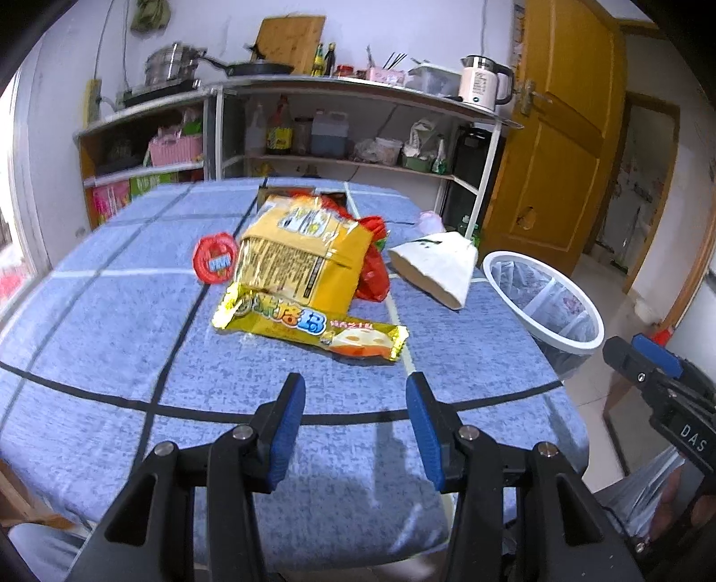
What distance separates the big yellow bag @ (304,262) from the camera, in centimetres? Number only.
19.8

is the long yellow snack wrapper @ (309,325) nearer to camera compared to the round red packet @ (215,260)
yes

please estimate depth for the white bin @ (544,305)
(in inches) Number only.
17.2

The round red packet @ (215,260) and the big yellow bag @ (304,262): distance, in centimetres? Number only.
9.1

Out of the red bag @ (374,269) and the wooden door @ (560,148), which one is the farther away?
wooden door

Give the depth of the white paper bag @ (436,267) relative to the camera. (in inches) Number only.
10.2

